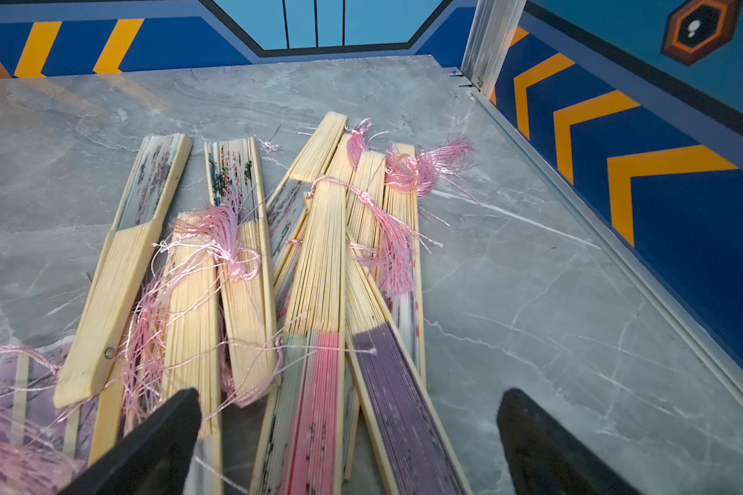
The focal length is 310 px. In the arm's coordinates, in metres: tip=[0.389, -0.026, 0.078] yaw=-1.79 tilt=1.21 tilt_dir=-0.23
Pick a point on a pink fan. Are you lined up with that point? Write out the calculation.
Pink fan: pixel (313, 414)
Going straight down, the gripper lands at: (348, 447)
Offset right in the image ≈ -0.015 m
Offset up in the image ≈ 0.008 m
Image right, in the arm's axes = (cos(yaw), sin(yaw)) = (cos(-1.79), sin(-1.79)) = (-0.217, -0.976)
Image up, in the arm's axes = (-sin(yaw), cos(yaw)) = (0.976, -0.217)
Move = offset right × image right + offset up × image up = -0.015 × (-0.217, -0.976) + 0.008 × (0.976, -0.217) = (0.011, 0.013) m
New position = tip + move = (0.389, -0.026) + (0.011, 0.013) = (0.400, -0.013) m
Distance to move = √(0.011² + 0.013²) = 0.017 m
Lined up (within 0.02 m)? 0.017 < 0.02, so yes
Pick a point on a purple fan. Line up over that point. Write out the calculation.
Purple fan: pixel (404, 409)
Going straight down, the gripper lands at: (348, 447)
Offset right in the image ≈ 0.025 m
Offset up in the image ≈ 0.012 m
Image right, in the arm's axes = (cos(yaw), sin(yaw)) = (cos(-1.79), sin(-1.79)) = (-0.217, -0.976)
Image up, in the arm's axes = (-sin(yaw), cos(yaw)) = (0.976, -0.217)
Move = offset right × image right + offset up × image up = 0.025 × (-0.217, -0.976) + 0.012 × (0.976, -0.217) = (0.006, -0.027) m
New position = tip + move = (0.389, -0.026) + (0.006, -0.027) = (0.395, -0.053) m
Distance to move = √(0.006² + (-0.027)²) = 0.028 m
Lined up already (within 0.02 m)? 0.028 ≥ 0.02, so no
